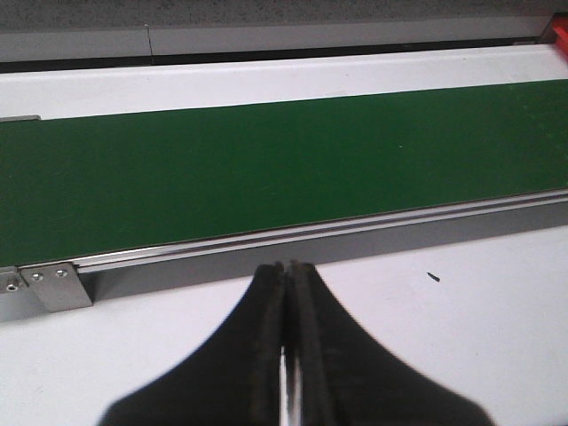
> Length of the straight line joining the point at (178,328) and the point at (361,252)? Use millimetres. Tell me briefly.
~180 mm
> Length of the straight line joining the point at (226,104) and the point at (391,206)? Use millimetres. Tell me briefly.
~257 mm
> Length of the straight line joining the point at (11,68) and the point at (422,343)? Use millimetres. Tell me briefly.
~549 mm
